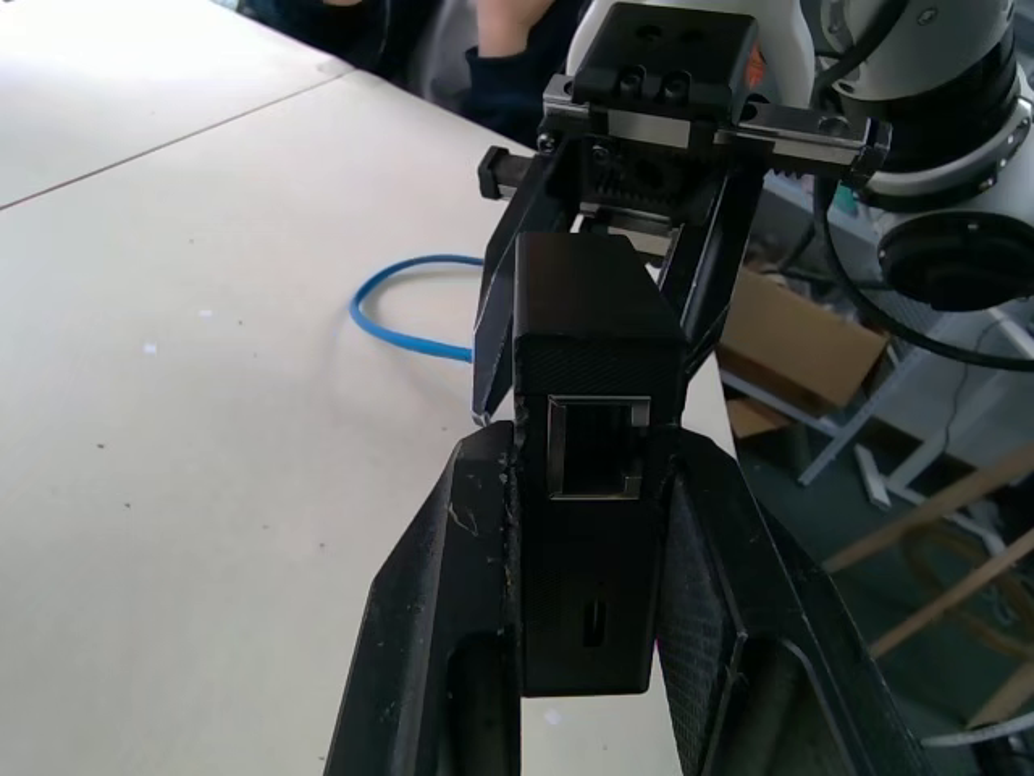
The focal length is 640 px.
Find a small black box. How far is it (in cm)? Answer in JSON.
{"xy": [585, 485], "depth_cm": 8.2}
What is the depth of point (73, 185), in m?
0.318
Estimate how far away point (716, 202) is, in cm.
13.6
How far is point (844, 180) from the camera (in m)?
0.139
